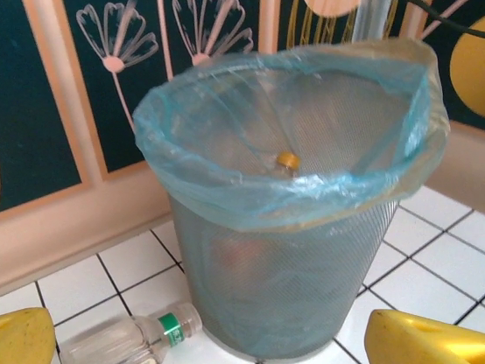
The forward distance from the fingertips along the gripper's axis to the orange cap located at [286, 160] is 36.8 cm.
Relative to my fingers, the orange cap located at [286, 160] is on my right.
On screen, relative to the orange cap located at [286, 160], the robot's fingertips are lower.
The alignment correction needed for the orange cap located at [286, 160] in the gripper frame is 10.6 cm to the right and 8.6 cm down.
